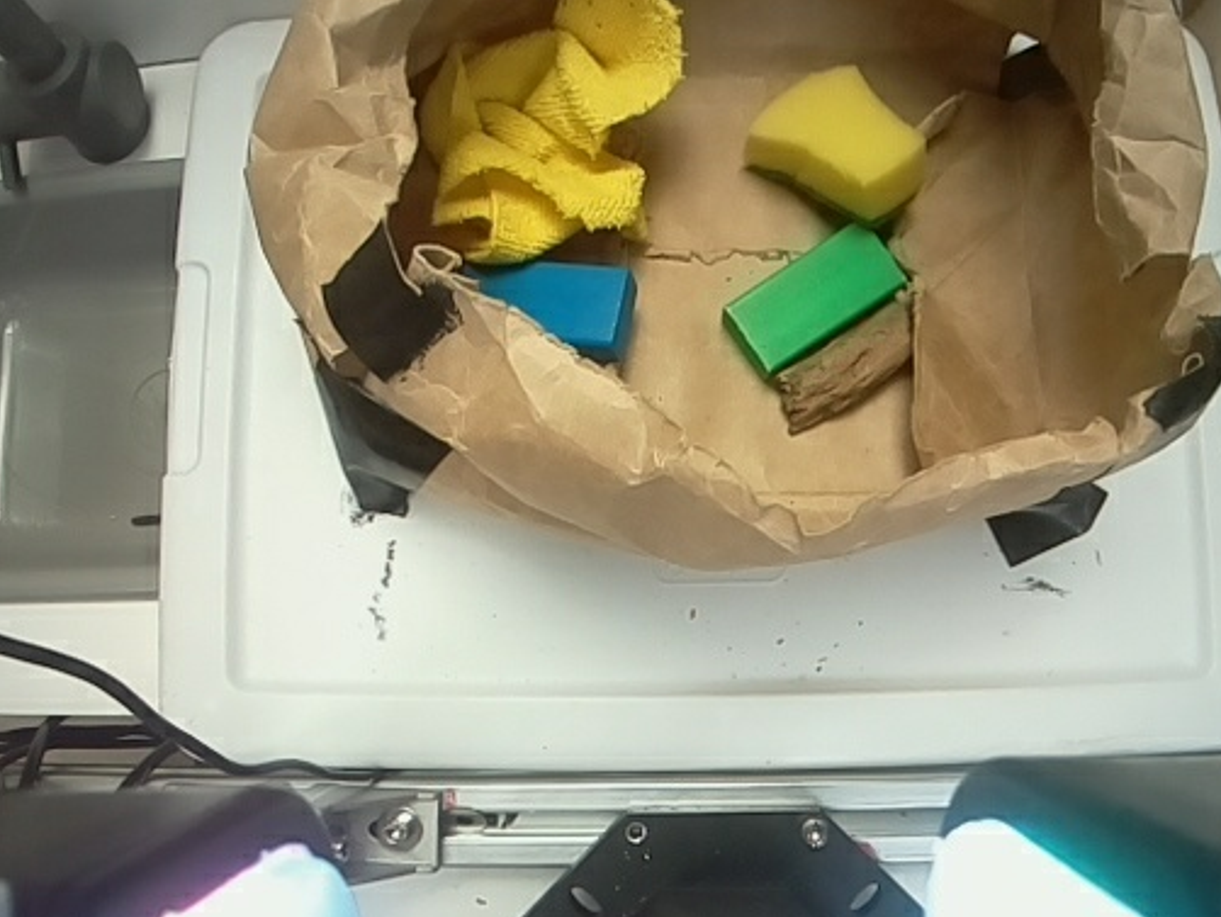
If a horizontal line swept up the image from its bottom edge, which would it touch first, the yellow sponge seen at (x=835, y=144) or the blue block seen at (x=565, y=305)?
The blue block.
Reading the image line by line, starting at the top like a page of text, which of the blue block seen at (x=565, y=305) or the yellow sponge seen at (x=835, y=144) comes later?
The blue block.
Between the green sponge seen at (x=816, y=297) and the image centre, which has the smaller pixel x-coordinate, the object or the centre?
The centre.
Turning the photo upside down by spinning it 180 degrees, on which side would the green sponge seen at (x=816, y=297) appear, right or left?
Left.
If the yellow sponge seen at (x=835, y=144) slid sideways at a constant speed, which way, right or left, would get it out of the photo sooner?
Right.
